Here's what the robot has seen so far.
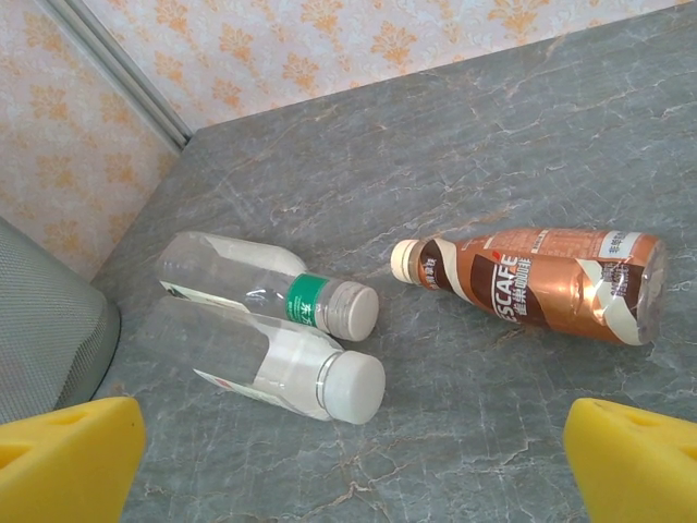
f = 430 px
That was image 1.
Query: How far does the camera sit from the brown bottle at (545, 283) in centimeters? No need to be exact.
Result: About 22 centimeters
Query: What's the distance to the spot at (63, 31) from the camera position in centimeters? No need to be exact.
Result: About 60 centimeters
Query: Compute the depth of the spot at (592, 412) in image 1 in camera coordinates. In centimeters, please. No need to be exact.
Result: About 8 centimeters
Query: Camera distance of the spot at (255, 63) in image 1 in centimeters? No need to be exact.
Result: About 60 centimeters
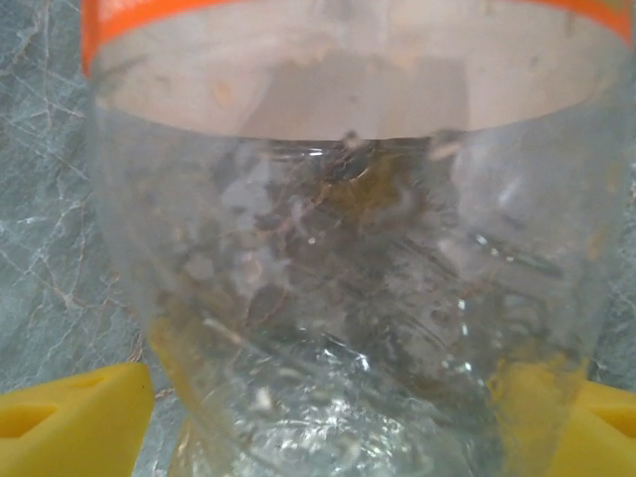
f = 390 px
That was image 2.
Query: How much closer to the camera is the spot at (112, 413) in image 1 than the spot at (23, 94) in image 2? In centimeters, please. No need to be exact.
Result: 2 centimeters
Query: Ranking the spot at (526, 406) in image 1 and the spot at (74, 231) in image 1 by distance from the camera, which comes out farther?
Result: The spot at (74, 231) in image 1
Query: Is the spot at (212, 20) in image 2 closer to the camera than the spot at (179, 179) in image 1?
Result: Yes
